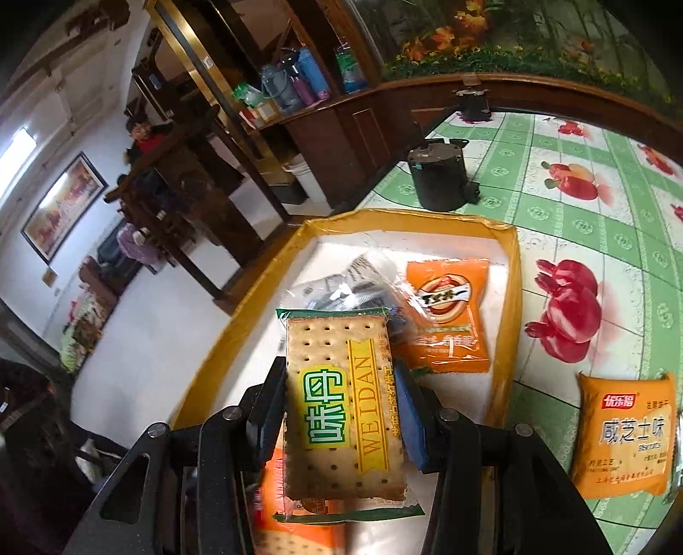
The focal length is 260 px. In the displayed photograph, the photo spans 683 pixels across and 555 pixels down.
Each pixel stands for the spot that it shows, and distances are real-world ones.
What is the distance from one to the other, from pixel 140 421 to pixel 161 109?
3501mm

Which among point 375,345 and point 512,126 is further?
point 512,126

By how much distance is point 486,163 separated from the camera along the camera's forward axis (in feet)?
0.859

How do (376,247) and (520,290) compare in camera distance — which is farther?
(376,247)

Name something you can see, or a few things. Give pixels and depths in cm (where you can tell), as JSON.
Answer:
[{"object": "orange snack bag", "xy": [446, 316], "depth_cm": 16.1}, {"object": "yellow tray", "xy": [510, 299], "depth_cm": 12.6}, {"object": "desk", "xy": [598, 238]}, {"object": "cracker pack", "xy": [341, 410], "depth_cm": 9.9}]

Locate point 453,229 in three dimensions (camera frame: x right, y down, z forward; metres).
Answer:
(0.082, -0.046, 0.169)

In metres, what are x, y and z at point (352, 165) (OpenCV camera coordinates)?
(0.086, -0.733, 1.354)

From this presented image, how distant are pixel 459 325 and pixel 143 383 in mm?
2301

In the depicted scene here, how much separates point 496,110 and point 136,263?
4.432 metres

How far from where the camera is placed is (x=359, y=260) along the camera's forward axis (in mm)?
180

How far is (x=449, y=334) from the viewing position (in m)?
0.153

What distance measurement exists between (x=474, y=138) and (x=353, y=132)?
108.3 cm

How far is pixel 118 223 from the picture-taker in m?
2.839

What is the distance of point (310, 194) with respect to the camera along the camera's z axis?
190.9 cm

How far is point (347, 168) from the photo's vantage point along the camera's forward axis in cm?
139.8

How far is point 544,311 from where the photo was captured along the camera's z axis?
0.141 metres

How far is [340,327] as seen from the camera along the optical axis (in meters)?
0.124

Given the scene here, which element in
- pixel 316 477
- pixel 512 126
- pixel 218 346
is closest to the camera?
pixel 316 477
